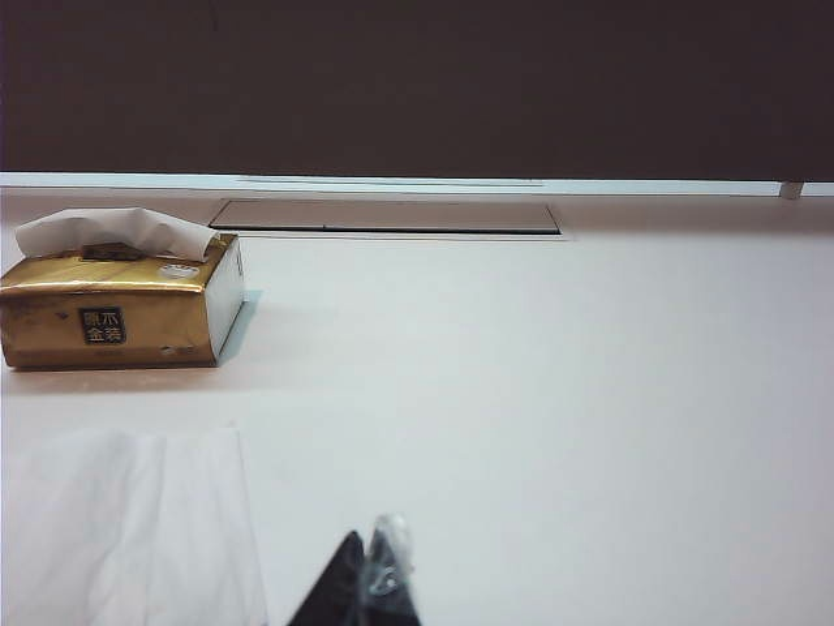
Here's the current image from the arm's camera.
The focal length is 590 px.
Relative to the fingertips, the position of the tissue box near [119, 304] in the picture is higher.
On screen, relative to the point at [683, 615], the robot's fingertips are higher.
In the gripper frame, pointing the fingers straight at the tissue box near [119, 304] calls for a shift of 19.1 cm left and 11.3 cm down.
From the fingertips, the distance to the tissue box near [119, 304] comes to 34.1 cm.
